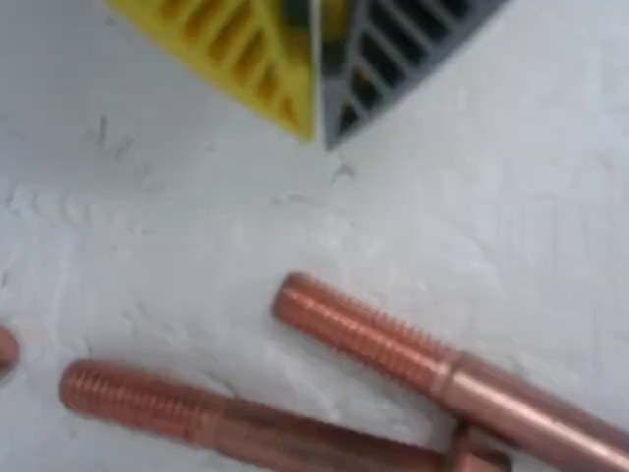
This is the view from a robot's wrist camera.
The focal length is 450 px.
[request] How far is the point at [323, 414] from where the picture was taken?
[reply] Around 5.5 in.
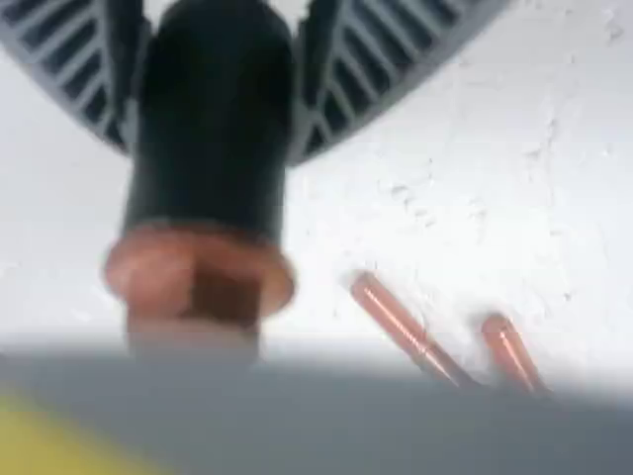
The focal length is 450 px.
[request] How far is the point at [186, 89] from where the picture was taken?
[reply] Around 4.3 in.
